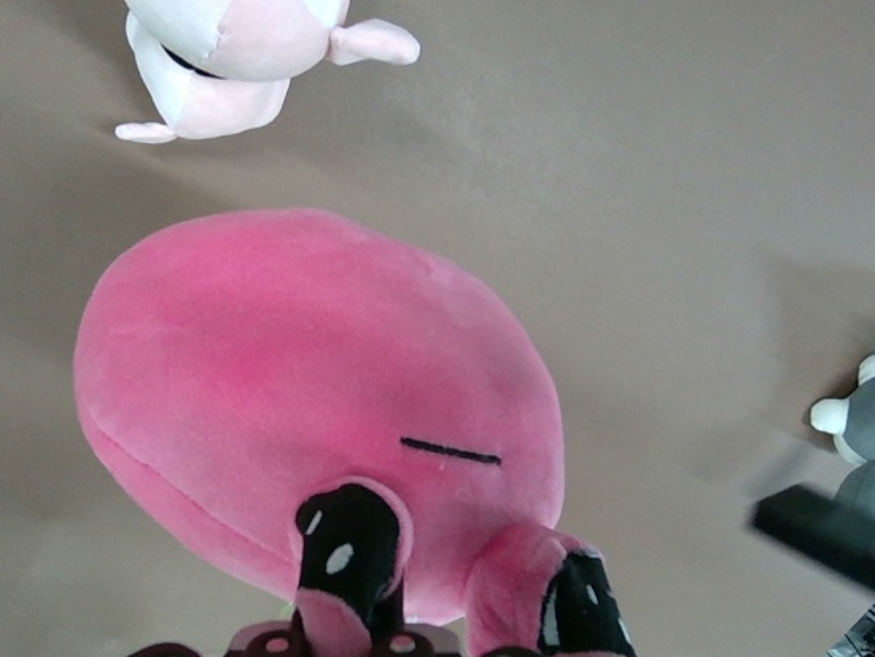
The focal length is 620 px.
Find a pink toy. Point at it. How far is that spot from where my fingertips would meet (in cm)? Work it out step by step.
Where the fingertips would meet: at (354, 621), depth ≈ 16.4 cm
Pink toy: at (315, 398), depth ≈ 17.7 cm
Forward = object depth - fingertip depth = 17.7 - 16.4 = 1.3 cm
Right of the fingertips ≈ -1.2 cm
Down from the fingertips ≈ -5.9 cm
Distance = √(forward² + right² + down²) = √(1.3² + (-1.2)² + (-5.9)²) = 6.2 cm
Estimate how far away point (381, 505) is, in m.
0.153
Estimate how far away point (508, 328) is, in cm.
19.6
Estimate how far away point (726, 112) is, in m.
0.504
